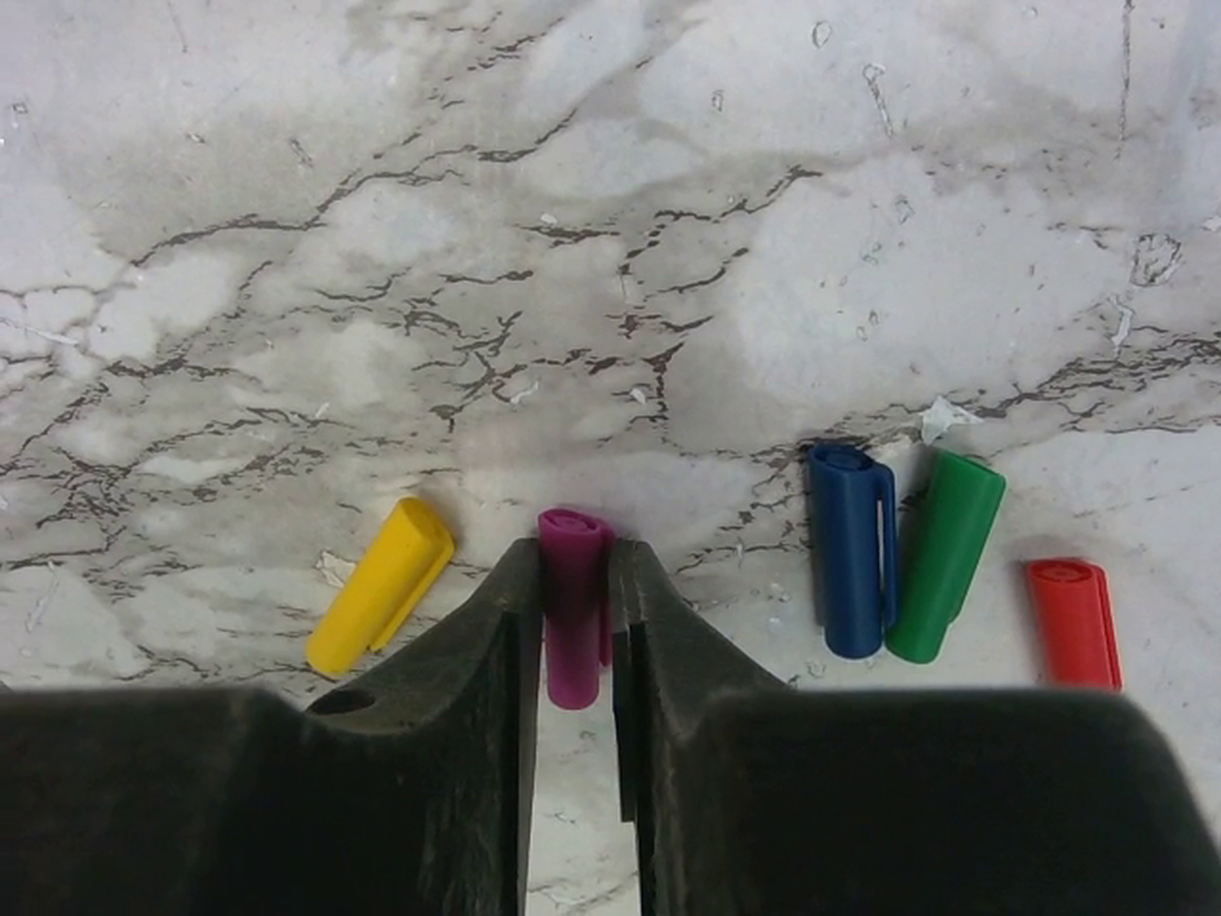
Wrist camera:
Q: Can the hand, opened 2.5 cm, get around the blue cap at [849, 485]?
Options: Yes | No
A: Yes
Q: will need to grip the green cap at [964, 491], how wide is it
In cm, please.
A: 1.2 cm
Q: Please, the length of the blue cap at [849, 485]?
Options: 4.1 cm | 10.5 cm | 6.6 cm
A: 4.1 cm
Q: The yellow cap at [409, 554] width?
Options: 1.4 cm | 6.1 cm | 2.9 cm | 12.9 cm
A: 1.4 cm
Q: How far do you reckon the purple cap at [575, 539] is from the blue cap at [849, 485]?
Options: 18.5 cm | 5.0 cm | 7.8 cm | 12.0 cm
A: 5.0 cm
